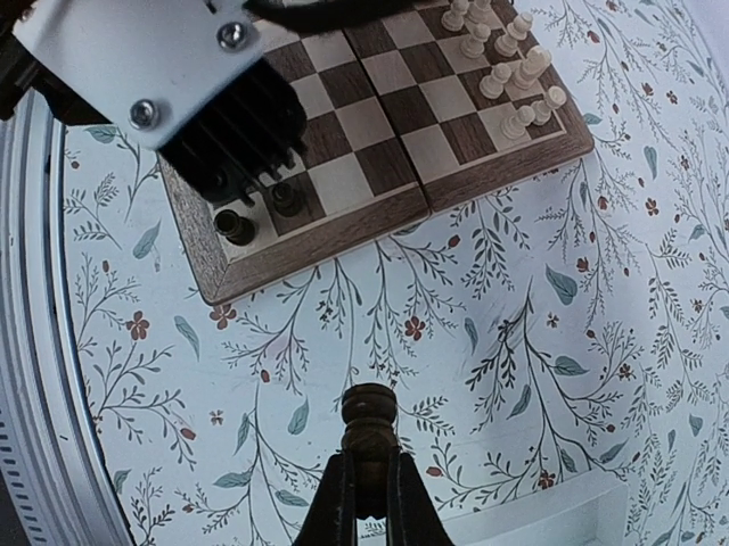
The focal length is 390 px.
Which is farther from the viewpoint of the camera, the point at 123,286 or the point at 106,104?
the point at 123,286

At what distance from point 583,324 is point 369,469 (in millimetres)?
234

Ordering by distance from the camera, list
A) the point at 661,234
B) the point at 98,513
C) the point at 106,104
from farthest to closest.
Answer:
the point at 661,234, the point at 98,513, the point at 106,104

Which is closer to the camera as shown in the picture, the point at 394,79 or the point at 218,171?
the point at 218,171

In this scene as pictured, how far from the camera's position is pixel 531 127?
23.7 centimetres

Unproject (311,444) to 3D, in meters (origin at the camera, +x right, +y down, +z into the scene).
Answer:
(-0.035, 0.113, 0.233)

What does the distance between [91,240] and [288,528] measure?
0.808 feet

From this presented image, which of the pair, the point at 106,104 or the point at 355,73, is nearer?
the point at 106,104

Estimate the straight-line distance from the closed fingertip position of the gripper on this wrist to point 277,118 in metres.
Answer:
0.089

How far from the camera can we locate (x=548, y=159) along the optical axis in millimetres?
236

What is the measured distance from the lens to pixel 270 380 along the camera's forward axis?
0.235 meters

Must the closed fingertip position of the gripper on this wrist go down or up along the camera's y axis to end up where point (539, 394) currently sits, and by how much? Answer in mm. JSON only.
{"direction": "down", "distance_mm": 36}

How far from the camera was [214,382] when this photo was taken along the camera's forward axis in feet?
0.758

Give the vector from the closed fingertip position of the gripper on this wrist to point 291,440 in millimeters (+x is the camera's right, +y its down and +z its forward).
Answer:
(-50, 58, 139)

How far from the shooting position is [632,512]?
249 millimetres

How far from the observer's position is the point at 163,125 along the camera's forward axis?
6.9 centimetres

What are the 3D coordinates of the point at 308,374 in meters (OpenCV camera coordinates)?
(-0.037, 0.066, 0.237)

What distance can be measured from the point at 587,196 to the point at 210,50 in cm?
28.4

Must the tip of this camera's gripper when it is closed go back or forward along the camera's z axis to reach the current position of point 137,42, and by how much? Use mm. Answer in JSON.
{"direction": "back", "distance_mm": 31}

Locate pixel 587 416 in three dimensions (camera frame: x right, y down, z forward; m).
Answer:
(0.170, 0.113, 0.251)

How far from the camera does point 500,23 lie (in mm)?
244

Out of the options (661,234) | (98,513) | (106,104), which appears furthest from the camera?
(661,234)

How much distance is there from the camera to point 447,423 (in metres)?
0.242

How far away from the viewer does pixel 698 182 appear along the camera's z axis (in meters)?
0.280

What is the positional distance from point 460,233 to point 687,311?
9.32 inches

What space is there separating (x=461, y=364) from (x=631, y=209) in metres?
0.194
